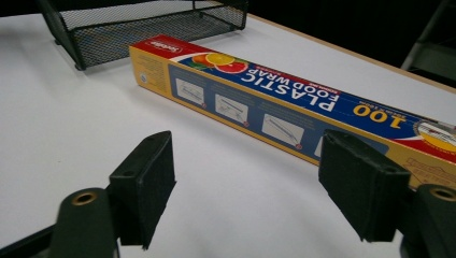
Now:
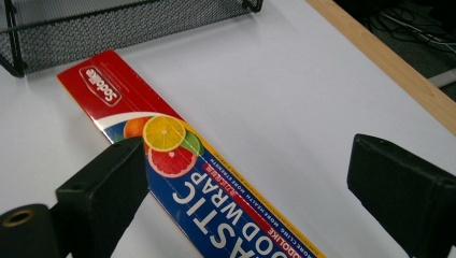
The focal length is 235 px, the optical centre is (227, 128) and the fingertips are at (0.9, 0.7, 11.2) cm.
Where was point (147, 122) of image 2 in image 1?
[206, 55]
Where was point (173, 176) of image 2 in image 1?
[237, 72]
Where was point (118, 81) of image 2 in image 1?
[176, 43]
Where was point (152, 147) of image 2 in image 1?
[216, 64]
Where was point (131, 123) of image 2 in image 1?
[196, 57]
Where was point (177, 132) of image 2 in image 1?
[229, 58]
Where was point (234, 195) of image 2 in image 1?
[280, 74]
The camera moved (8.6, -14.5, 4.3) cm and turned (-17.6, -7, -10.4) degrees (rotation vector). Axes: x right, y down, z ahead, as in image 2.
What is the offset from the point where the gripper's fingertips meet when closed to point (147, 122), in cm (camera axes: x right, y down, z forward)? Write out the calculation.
In image 1: (206, 55)
Lens distortion: small
Without the rotation = (206, 55) rotated by (17.6, 7, 10.4) degrees = (257, -36)
Disparity in y = -36 − 122 = -158 px
Pixels from centre = -36 − 128 = -164 px
Depth = (focal length × move down − pixels from centre × move ahead) / disparity = (235 × (-14.5) − (-164) × 4.3) / (-158) = (-3407.5 − (-705.2)) / (-158) = -2702.3 / (-158) = 17.1 cm
Right of the camera = (x − centre x) × depth / focal length = (147 − 227) × 17.1 / 235 = -5.8 cm
Down from the camera = (y − centre y) × depth / focal length = (122 − 128) × 17.1 / 235 = -0.4 cm
From the fingertips = (right, down, depth) − fingertips = (-5.8, -0.4, 17.1) − (0.9, 0.7, 11.2) = (-6.7, -1.1, 5.9) cm
Between the fingers? no
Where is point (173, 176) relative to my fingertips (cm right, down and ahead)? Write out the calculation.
In image 1: (237, 72)
Lens distortion: small
Without the rotation = (237, 72) rotated by (17.6, 7, 10.4) degrees = (288, -8)
Disparity in y = -8 − 176 = -184 px
Pixels from centre = -8 − 128 = -136 px
Depth = (focal length × move down − pixels from centre × move ahead) / disparity = (235 × (-14.5) − (-136) × 4.3) / (-184) = (-3407.5 − (-584.8)) / (-184) = -2822.7 / (-184) = 15.3 cm
Right of the camera = (x − centre x) × depth / focal length = (173 − 227) × 15.3 / 235 = -3.5 cm
Down from the camera = (y − centre y) × depth / focal length = (176 − 128) × 15.3 / 235 = 3.1 cm
From the fingertips = (right, down, depth) − fingertips = (-3.5, 3.1, 15.3) − (0.9, 0.7, 11.2) = (-4.4, 2.4, 4.1) cm
Between the fingers? no
